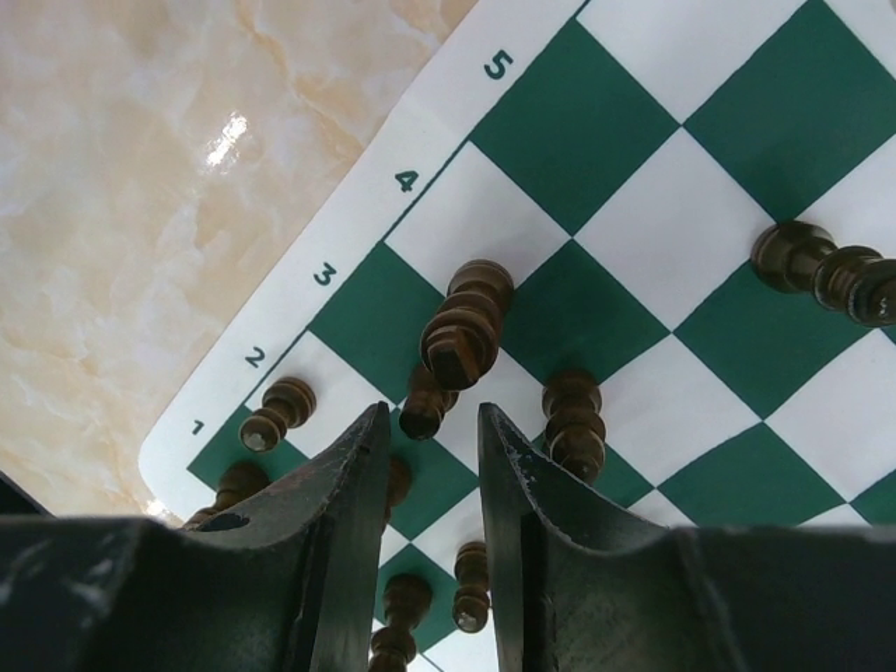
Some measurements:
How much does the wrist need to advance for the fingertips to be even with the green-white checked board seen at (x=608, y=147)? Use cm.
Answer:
Estimated 4.4 cm.
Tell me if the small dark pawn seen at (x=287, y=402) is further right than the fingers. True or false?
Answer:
False.
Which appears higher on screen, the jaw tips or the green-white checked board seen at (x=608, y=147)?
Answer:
The green-white checked board seen at (x=608, y=147) is higher in the picture.
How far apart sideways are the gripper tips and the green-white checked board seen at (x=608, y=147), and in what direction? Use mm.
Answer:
44 mm to the right, more or less.
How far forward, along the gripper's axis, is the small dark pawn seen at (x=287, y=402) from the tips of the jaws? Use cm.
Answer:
1.2 cm more.
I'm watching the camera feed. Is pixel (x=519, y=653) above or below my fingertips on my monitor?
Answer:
In the photo, pixel (x=519, y=653) is below the fingertips.
